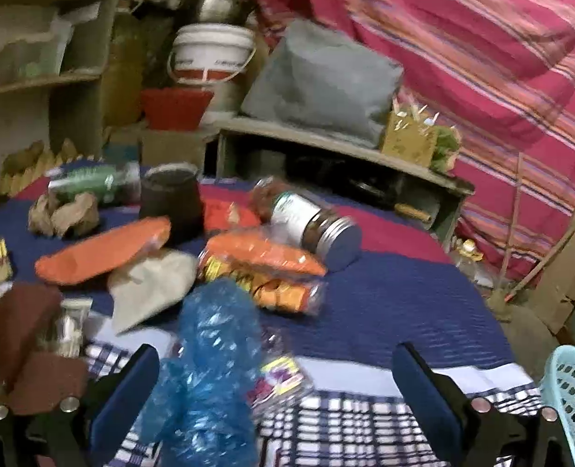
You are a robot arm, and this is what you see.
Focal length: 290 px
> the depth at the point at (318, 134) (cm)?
I'd say 83.3 centimetres.
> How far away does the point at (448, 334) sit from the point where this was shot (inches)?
About 9.1 inches.
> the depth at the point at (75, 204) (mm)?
The camera is 258 millimetres from the point at (75, 204).
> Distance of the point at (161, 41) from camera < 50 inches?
Yep
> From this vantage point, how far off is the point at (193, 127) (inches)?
It's 31.6 inches away.
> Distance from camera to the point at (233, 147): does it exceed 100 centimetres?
Nope
